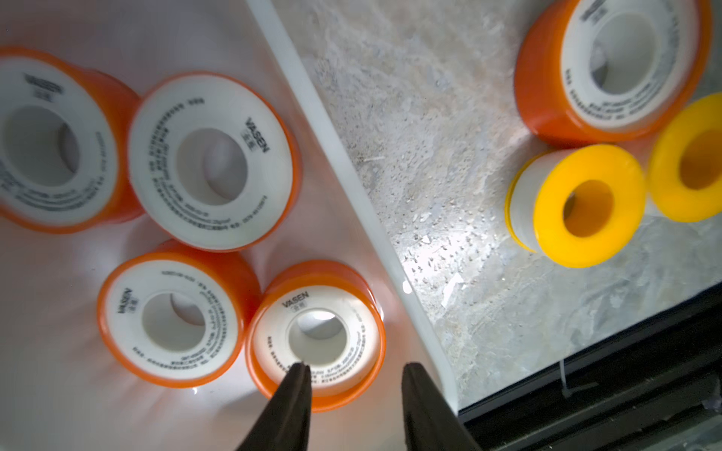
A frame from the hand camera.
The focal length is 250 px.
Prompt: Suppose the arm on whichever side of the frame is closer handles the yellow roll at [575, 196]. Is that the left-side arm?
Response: no

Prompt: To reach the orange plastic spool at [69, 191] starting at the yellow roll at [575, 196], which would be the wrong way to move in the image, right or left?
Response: right

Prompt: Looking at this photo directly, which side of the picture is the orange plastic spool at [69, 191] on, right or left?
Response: left

